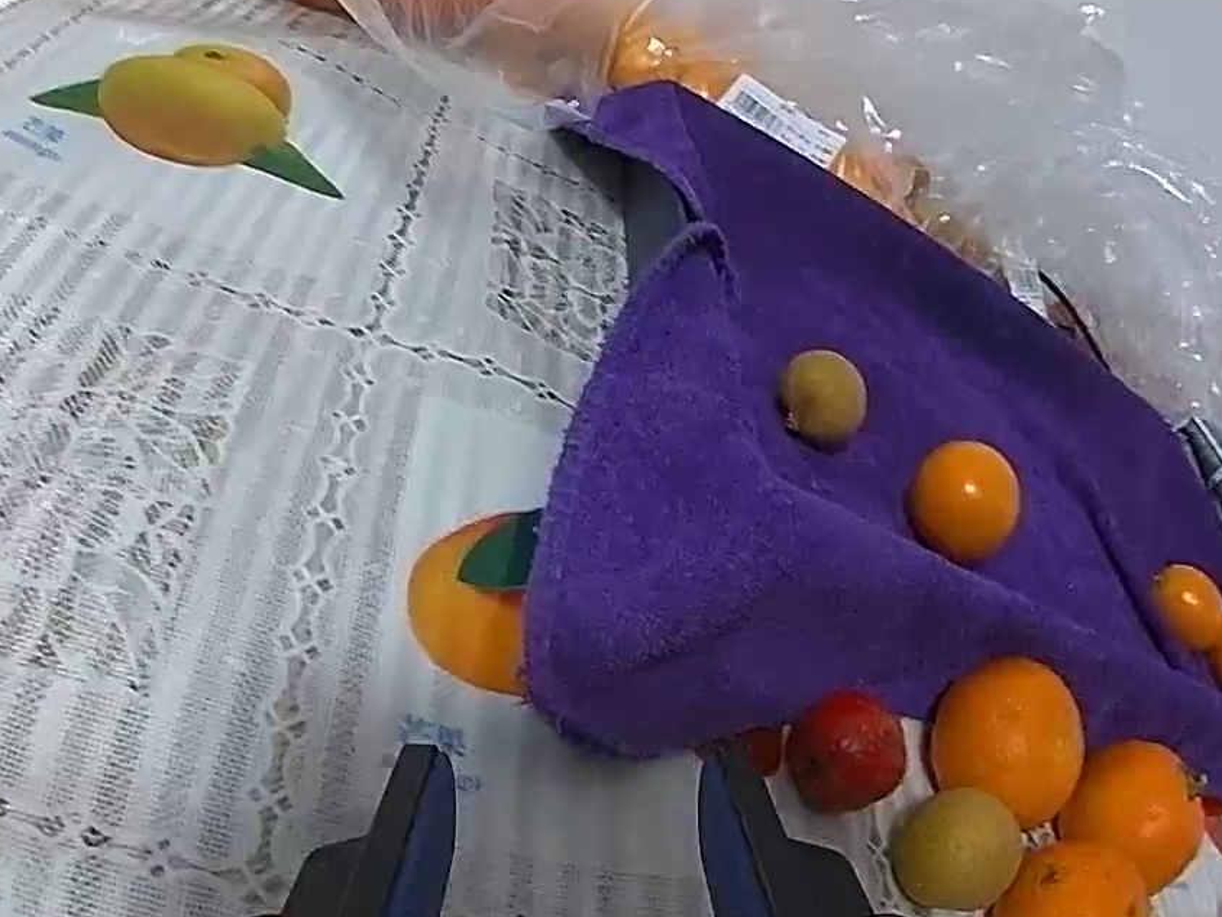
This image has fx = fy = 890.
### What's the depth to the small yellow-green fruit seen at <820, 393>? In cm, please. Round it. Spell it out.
twenty-three centimetres

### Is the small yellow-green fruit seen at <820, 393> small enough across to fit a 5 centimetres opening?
yes

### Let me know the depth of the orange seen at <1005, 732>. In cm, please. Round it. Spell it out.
seventeen centimetres

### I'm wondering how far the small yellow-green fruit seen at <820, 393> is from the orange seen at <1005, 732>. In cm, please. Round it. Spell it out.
ten centimetres

